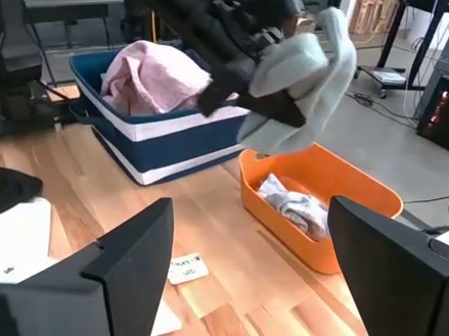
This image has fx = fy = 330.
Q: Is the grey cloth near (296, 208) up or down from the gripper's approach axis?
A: down
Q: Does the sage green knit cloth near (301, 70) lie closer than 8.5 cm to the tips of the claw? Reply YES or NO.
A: NO
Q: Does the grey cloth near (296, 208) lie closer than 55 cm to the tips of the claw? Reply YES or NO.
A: YES
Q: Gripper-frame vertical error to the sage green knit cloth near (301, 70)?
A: up 2.4 cm
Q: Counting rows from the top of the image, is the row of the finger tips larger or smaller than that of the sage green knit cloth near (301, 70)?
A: larger
